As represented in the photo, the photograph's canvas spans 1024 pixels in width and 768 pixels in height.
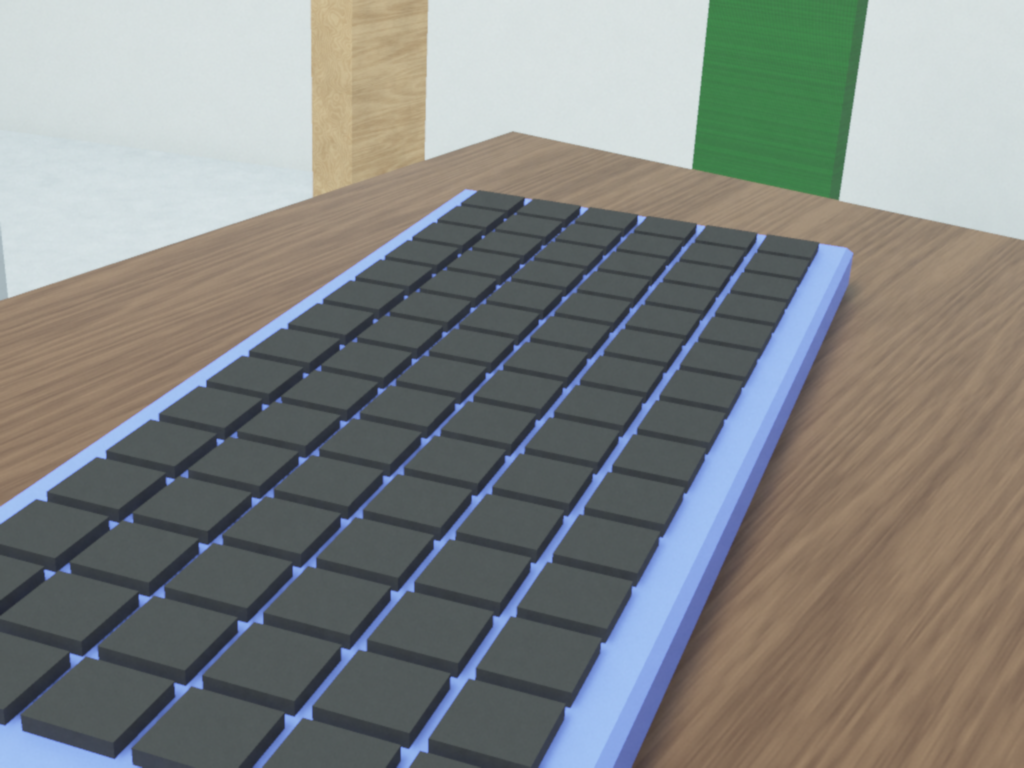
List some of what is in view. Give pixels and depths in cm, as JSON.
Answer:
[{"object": "keyboard", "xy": [419, 506], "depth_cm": 27.0}]

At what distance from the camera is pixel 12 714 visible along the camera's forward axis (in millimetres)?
212

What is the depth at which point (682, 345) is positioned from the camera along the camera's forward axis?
35.4 cm

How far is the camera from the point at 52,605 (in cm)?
23.4

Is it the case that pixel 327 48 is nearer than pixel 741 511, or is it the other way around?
pixel 741 511

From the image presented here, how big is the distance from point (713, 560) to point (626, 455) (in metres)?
0.033

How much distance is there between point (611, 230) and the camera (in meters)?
0.430

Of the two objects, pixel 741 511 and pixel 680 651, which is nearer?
pixel 680 651

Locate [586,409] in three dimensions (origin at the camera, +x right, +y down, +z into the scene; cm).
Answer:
(1.6, 0.6, 31.3)

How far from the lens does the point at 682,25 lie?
3.365 meters

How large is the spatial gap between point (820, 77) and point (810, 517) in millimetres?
1321

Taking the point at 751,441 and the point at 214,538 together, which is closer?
the point at 214,538

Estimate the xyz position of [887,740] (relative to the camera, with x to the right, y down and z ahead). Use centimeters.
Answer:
(6.3, 6.0, 24.0)

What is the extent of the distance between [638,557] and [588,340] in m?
0.102

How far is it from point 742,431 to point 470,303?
89mm

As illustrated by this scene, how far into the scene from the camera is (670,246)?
0.419 m

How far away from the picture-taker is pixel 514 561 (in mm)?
254

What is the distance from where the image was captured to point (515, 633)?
0.233 m
